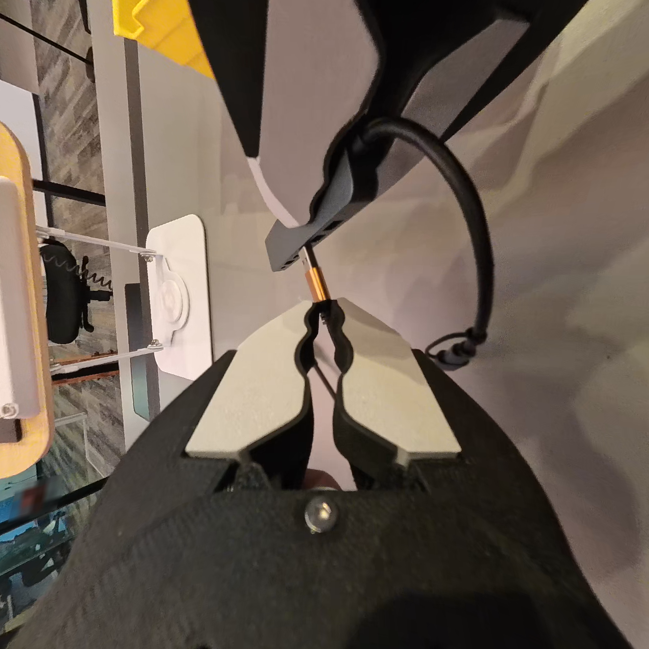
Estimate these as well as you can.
viewer distance to the spot at column 38, row 17	2993 millimeters
the spot at column 38, row 17 / the spot at column 264, row 221 distance	5239 millimeters
3D dist the spot at column 624, row 206 to the spot at column 91, row 312	3744 millimeters
true distance the spot at column 37, row 411 to the spot at column 629, row 113	480 millimeters
distant one of the spot at column 629, row 113, the spot at column 37, row 411	The spot at column 37, row 411
